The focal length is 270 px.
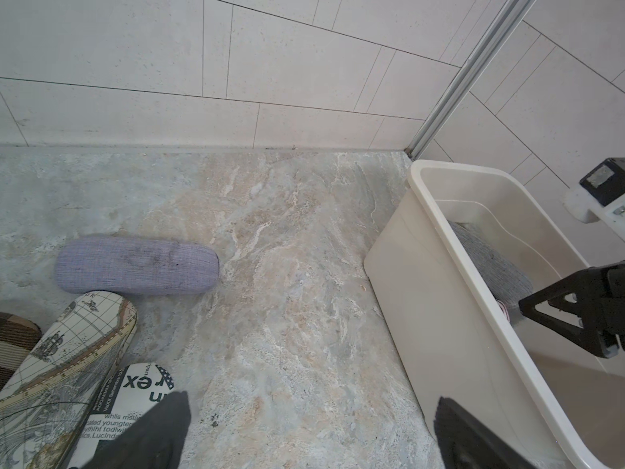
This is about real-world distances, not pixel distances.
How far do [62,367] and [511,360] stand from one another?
375 mm

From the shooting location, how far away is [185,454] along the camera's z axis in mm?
238

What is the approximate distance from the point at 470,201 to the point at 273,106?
37.1 cm

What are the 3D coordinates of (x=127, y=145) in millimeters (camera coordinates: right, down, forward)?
(-284, -127, 420)

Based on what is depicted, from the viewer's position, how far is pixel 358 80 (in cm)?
52.9

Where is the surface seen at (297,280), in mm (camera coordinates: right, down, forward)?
(-21, 63, 382)

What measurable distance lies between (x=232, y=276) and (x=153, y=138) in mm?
273

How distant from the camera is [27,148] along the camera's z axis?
1.199 ft

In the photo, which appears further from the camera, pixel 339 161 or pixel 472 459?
pixel 339 161

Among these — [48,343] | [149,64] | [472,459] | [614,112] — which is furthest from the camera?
[614,112]

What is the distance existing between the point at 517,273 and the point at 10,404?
1.884 ft

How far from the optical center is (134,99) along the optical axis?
0.403 metres

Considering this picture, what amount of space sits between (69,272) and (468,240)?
498 millimetres

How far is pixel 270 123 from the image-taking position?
522mm

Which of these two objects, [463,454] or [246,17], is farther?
[246,17]

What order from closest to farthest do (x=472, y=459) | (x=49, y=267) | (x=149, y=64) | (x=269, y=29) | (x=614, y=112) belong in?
(x=472, y=459), (x=49, y=267), (x=149, y=64), (x=269, y=29), (x=614, y=112)

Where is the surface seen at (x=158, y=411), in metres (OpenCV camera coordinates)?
(-0.045, 0.049, 0.077)

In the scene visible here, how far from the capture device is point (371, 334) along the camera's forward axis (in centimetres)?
36.9

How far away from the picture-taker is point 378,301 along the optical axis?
0.398m

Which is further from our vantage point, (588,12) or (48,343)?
(588,12)

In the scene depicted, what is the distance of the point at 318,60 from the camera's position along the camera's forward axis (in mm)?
469

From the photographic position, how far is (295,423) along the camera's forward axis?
11.03 inches

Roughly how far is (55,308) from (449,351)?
0.414 meters
